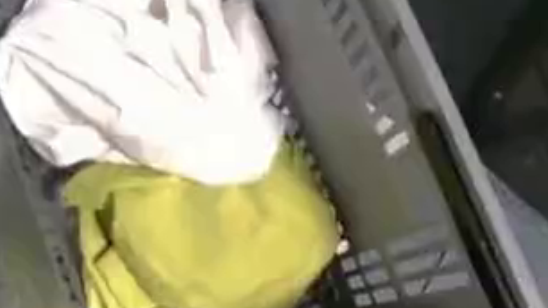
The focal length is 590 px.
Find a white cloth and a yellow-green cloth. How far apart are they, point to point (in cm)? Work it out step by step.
White cloth: at (149, 65), depth ≈ 45.3 cm
Yellow-green cloth: at (205, 246), depth ≈ 44.1 cm
Difference in the image plane ≈ 14.5 cm
Depth difference = 45.3 − 44.1 = 1.2 cm
Straight-line distance = √(difference in the image plane² + depth difference²) = √(14.5² + 1.2²) = 14.5 cm
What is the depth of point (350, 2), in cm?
37.8
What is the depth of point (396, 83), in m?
0.369
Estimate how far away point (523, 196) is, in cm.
57.7
